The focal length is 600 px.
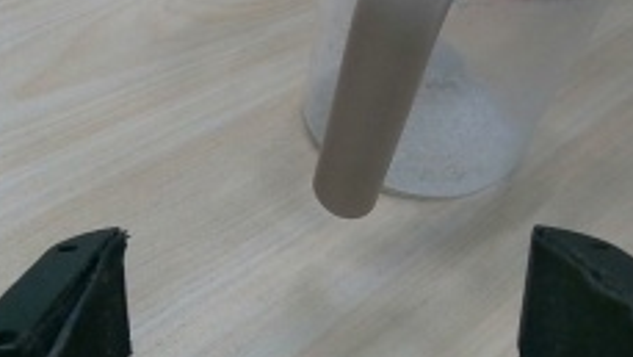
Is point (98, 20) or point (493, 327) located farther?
point (98, 20)

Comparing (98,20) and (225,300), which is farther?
(98,20)

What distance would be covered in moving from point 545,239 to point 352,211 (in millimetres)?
75

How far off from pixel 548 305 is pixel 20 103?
0.606 feet

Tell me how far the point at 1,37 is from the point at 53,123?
0.053 meters

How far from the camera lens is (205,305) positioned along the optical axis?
0.162 meters

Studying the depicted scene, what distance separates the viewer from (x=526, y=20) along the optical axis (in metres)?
0.151

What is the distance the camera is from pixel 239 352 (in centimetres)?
15.4

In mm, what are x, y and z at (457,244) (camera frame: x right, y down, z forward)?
(44, 21, 190)

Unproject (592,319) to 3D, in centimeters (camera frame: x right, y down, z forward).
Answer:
(3.3, 1.7, 7.3)

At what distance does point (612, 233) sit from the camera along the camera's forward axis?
0.663 ft

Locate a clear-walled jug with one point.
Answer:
(438, 98)

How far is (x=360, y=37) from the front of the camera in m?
0.126

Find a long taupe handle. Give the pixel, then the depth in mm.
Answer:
(385,56), 126 mm

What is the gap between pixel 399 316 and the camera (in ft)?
0.554

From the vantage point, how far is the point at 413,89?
0.132 m

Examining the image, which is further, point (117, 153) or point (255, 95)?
point (255, 95)

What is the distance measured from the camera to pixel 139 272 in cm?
16.6

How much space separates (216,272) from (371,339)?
0.047 meters
